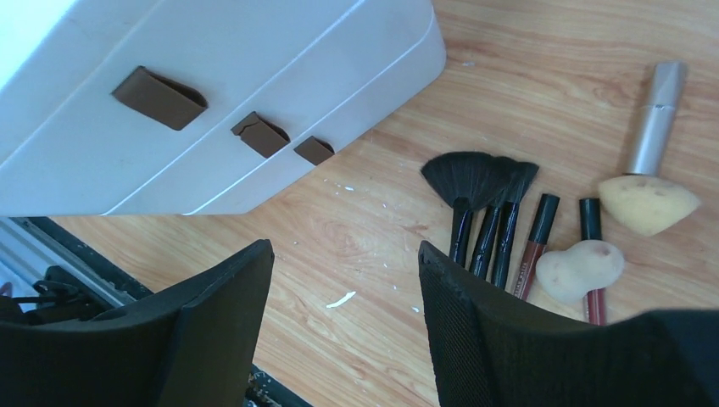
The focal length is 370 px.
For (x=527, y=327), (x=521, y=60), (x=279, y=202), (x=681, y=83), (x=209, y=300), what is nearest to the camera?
(x=527, y=327)

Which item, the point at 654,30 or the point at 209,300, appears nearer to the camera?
the point at 209,300

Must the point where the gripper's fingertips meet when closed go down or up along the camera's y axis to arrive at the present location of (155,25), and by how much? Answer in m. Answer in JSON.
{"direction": "up", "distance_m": 0.086}

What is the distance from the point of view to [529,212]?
11.49 inches

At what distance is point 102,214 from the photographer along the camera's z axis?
0.790 feet

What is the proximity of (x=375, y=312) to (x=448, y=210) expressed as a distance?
115 millimetres

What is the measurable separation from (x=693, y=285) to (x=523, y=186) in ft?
0.430

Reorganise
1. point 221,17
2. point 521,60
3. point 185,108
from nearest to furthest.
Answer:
point 221,17 → point 185,108 → point 521,60

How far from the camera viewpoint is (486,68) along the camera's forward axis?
306mm

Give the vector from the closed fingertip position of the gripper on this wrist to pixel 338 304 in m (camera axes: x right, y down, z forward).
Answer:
(-0.011, 0.079, 0.200)

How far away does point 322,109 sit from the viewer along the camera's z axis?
0.857 feet

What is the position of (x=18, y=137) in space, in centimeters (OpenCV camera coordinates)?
(-14.2, -2.7, 15.1)

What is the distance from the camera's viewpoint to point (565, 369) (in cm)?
4.7

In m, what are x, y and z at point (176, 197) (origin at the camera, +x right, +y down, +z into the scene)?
(-0.135, -0.003, 0.273)

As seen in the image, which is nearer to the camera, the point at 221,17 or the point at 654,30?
the point at 221,17

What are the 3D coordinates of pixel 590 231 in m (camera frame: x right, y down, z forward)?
(0.173, 0.022, 0.266)

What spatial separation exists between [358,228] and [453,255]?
90 mm

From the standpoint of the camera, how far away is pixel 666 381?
3.3 centimetres

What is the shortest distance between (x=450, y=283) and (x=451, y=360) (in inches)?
0.75

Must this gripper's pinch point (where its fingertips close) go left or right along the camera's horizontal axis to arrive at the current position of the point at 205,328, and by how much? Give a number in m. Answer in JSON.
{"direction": "left", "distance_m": 0.029}

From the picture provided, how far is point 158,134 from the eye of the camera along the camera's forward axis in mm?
195

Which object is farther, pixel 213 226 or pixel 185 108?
pixel 213 226

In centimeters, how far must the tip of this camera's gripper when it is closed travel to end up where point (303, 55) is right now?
11.2

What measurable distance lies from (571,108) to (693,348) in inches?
11.83

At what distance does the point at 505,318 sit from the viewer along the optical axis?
7.0 cm

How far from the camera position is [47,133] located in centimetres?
15.7

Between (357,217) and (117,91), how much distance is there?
0.740ft
